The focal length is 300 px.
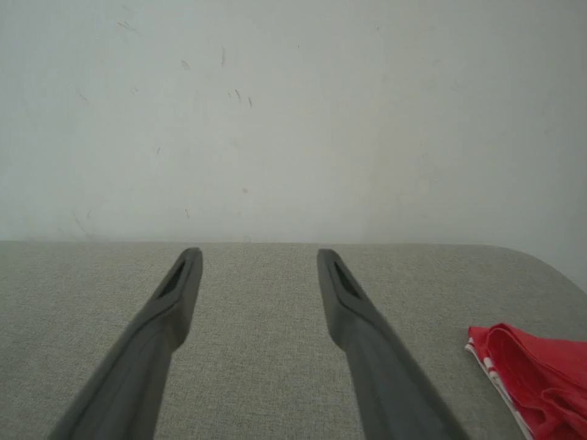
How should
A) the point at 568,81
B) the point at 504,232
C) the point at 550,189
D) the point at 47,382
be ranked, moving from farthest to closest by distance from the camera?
1. the point at 504,232
2. the point at 550,189
3. the point at 568,81
4. the point at 47,382

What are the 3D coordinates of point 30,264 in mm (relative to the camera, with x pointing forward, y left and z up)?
(400, 388, -67)

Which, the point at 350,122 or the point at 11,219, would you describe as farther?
the point at 11,219

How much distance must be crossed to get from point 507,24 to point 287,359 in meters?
0.496

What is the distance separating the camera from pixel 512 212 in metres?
0.537

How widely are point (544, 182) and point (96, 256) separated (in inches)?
27.77

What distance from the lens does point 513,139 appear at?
480 mm

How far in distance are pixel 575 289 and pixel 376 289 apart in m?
0.256

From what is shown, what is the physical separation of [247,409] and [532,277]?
374 mm

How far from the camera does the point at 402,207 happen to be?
0.546 m

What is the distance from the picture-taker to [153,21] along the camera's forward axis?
42.6 centimetres

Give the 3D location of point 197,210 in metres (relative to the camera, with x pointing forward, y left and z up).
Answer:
(0.578, 0.190, 0.018)

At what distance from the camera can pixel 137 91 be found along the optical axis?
18.78 inches

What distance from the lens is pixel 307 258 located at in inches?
16.34

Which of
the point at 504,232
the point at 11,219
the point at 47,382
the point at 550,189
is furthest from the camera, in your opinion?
the point at 11,219

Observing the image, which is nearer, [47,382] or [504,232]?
[47,382]

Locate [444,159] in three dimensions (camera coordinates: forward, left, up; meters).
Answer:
(0.502, -0.238, 0.095)

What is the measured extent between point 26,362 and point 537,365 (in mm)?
404

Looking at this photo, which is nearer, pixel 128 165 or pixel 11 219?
pixel 128 165

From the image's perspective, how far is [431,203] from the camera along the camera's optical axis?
53.9 cm

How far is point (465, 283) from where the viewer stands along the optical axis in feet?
1.207

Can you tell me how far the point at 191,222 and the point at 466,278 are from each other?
1.531 feet

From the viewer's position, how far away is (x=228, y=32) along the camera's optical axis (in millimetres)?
430
